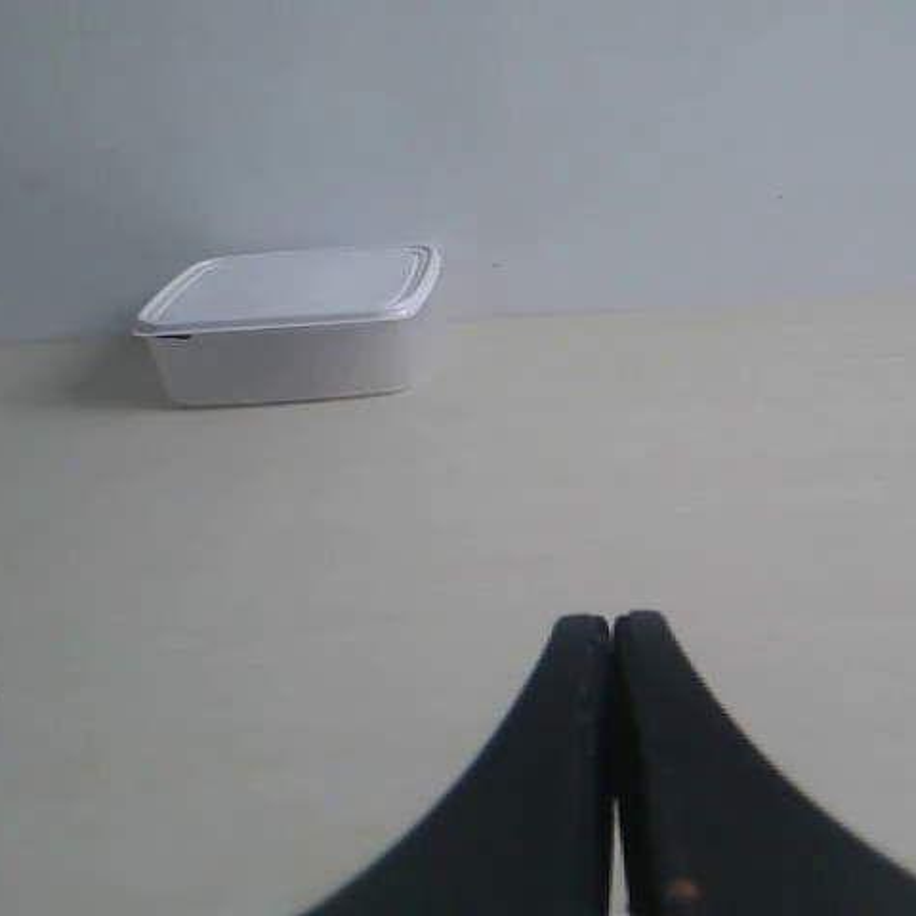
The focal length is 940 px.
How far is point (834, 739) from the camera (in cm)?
35.1
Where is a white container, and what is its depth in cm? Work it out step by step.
Position in the image: (296, 325)
Opposite edges: (136, 335), (420, 319)
Span in the image = sqrt((420 - 136)^2 + (335 - 319)^2) = 284 px
True span: about 18.0 cm
Depth = focal length * true span / span in the image = 940 * 18.0 / 284 = 59.6 cm
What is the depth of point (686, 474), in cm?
51.3
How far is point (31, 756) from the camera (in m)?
0.375
